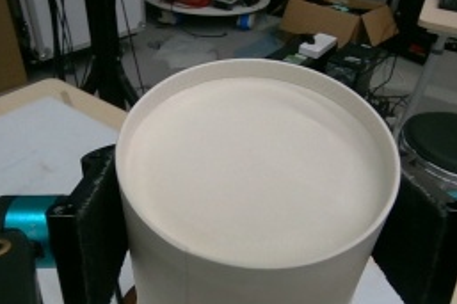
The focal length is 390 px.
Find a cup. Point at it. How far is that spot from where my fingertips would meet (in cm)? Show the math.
Where the fingertips would meet: pixel (243, 214), depth ≈ 11.2 cm
Cup: pixel (255, 237), depth ≈ 7.7 cm
Ahead = object depth - fingertip depth = 7.7 - 11.2 = -3.5 cm
Right of the fingertips ≈ 0.0 cm
Down from the fingertips ≈ 0.3 cm
Straight-line distance = sqrt(ahead^2 + right^2 + down^2) = sqrt((-3.5)^2 + 0.0^2 + 0.3^2) = 3.5 cm
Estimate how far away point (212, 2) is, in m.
2.717
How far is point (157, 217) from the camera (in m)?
0.079
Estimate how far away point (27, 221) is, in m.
0.082
